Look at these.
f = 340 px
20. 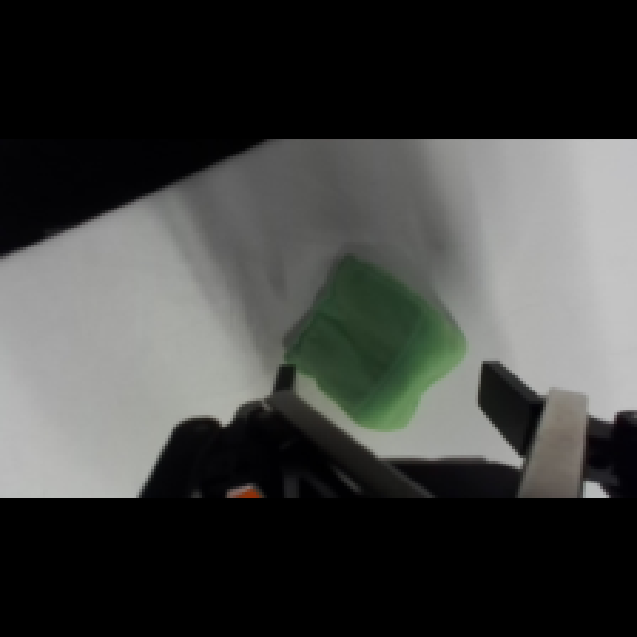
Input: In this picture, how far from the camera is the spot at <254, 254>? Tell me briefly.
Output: 20.4 centimetres from the camera.
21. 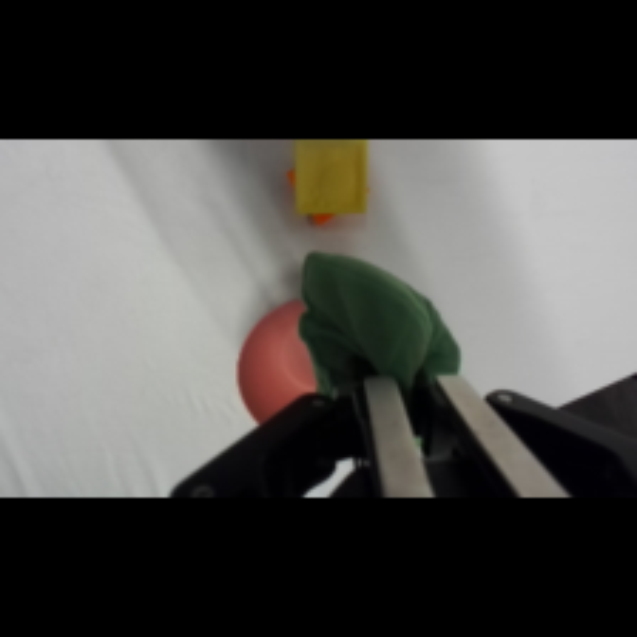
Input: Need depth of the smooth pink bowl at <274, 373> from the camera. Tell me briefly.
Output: It's 39.6 centimetres away.
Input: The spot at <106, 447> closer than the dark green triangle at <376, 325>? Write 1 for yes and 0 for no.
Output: 0
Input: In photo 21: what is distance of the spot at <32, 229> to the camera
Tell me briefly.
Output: Approximately 36.6 centimetres.
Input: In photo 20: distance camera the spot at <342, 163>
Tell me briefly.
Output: 19.4 centimetres or so.
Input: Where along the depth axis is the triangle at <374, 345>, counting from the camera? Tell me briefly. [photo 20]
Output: 19.7 centimetres or so.
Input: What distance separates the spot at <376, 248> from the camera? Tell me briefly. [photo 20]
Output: 20.7 centimetres from the camera.
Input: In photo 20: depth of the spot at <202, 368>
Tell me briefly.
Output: It's roughly 21.9 centimetres from the lens.
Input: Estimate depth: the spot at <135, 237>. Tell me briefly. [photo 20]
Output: I'd estimate 19.8 centimetres.
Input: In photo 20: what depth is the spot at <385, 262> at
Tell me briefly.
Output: It's 20.9 centimetres away.
